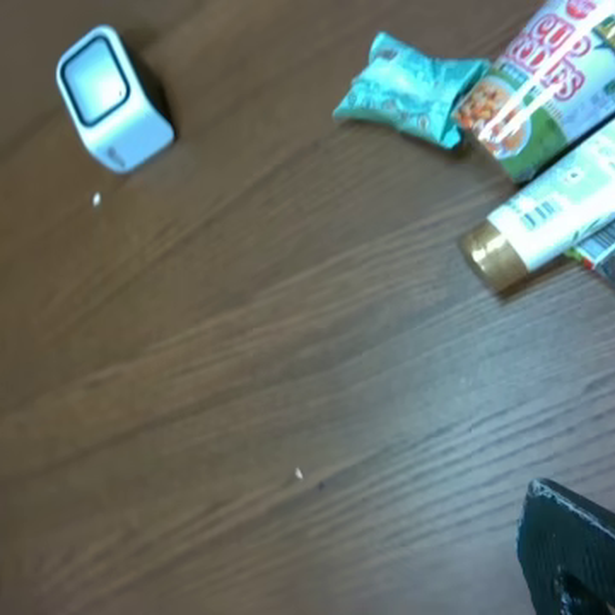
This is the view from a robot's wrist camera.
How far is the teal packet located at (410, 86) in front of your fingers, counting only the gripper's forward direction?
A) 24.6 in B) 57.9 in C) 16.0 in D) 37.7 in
C

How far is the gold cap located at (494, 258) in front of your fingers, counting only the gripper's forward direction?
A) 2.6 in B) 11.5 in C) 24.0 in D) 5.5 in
B

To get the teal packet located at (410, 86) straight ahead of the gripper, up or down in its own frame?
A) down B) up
B

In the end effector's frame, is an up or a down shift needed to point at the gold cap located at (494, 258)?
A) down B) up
A

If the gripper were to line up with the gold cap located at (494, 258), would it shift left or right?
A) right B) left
A

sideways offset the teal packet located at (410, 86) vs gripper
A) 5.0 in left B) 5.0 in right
B

